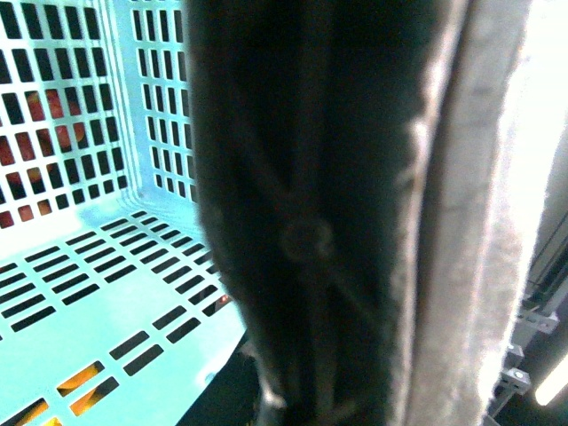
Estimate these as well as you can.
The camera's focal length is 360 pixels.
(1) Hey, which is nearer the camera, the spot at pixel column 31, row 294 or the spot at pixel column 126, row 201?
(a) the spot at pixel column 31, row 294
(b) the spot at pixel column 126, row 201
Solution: a
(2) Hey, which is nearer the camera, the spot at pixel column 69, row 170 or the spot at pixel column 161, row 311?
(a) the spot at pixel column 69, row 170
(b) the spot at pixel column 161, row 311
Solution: b
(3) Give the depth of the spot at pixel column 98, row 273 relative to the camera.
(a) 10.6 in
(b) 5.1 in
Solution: a
